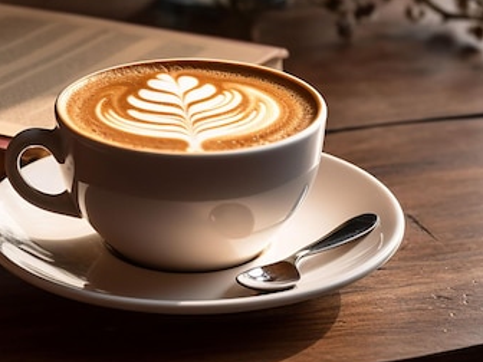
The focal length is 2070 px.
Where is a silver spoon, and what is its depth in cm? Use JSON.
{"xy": [288, 265], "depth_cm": 75.5}
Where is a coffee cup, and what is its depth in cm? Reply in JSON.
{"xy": [178, 157], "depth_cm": 72.6}
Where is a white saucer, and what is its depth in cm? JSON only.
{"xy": [190, 292], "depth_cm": 74.5}
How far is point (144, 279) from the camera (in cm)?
75.6
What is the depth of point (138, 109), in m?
0.773
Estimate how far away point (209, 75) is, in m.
0.809
